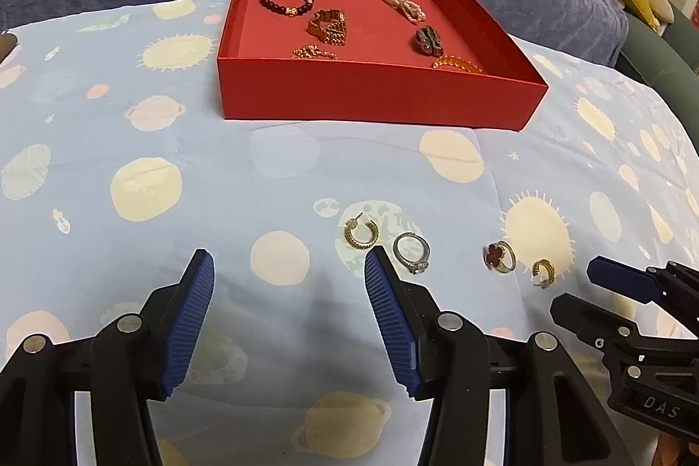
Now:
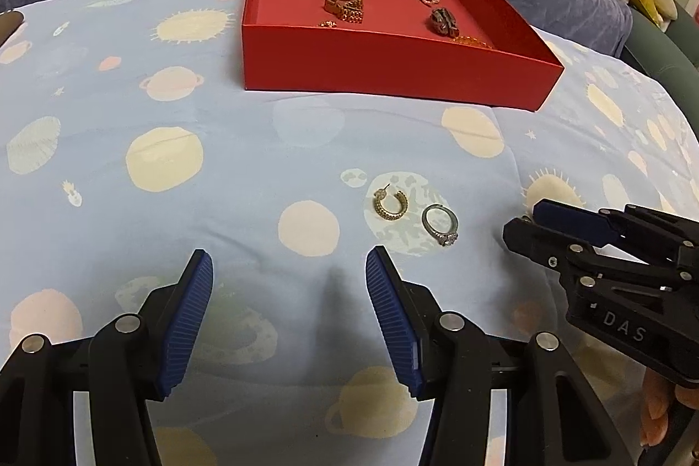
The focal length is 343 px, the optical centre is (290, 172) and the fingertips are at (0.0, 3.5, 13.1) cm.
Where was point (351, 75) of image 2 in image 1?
[330, 102]
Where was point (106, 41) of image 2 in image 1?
[95, 67]
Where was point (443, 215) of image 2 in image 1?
[414, 243]
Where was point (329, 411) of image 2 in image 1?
[295, 431]
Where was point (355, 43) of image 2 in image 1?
[333, 73]
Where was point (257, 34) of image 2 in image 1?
[232, 67]
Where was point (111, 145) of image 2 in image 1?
[97, 175]
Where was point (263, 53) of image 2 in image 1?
[241, 84]
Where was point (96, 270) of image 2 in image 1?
[82, 294]
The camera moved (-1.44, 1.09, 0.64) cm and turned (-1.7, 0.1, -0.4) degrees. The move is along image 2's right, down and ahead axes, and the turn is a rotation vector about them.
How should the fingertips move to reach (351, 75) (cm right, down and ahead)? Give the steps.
Same point in image 1: (330, 102)
Lens distortion: too large to triangulate
Depth ≈ 20.7 cm
Right of the camera ≈ 3.8 cm
Down from the camera ≈ -6.1 cm
Offset = (right, down, depth) - fingertips = (3.8, -6.1, 20.7) - (0.0, 3.5, 13.1) = (3.8, -9.6, 7.6) cm
Between the fingers? no
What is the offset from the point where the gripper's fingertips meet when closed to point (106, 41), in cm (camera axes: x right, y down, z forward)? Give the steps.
Same point in image 1: (95, 67)
Lens distortion: too large to triangulate
Depth ≈ 24.6 cm
Right of the camera ≈ -15.7 cm
Down from the camera ≈ -11.2 cm
Offset = (right, down, depth) - fingertips = (-15.7, -11.2, 24.6) - (0.0, 3.5, 13.1) = (-15.7, -14.7, 11.5) cm
Between the fingers? no
